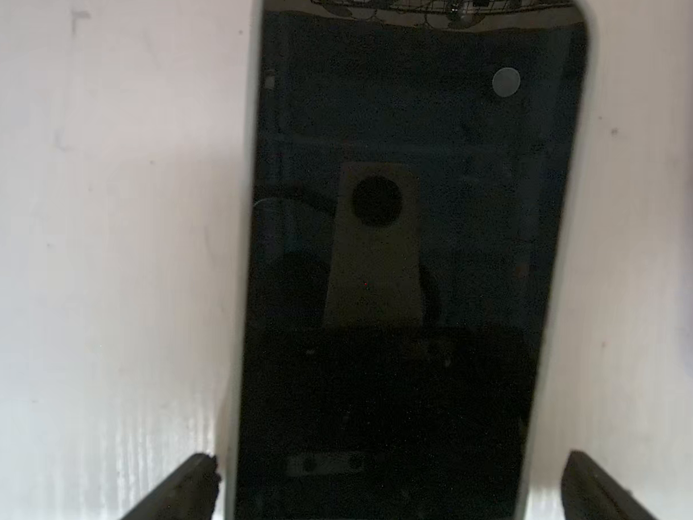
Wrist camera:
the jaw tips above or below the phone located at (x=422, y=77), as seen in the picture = below
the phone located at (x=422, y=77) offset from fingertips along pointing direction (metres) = 0.029
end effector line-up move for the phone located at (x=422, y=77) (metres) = 0.009 right; 0.083 up
